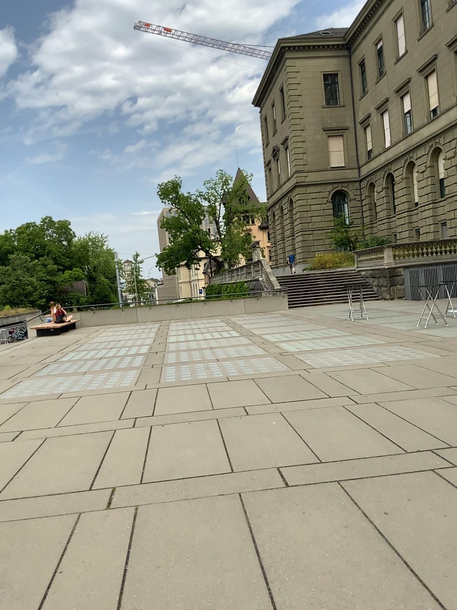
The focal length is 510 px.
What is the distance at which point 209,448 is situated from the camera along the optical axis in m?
4.76

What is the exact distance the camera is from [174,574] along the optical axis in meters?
2.73

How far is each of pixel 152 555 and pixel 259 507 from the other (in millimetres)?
827

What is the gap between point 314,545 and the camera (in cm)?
290

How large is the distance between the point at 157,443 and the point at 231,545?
2.15m

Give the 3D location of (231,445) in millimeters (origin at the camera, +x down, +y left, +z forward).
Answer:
(1334, -14, 4758)

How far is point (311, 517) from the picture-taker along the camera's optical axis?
10.6 feet

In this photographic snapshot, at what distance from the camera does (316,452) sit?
4367mm

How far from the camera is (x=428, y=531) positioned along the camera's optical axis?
2963 mm

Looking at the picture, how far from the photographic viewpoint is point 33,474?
14.3 ft

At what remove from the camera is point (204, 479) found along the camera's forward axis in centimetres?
401

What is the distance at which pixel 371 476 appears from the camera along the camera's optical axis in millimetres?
3799

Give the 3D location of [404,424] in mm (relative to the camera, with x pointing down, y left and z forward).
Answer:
(1150, -1668, 4828)

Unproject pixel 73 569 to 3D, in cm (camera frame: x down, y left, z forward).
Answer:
(149, 87, 284)
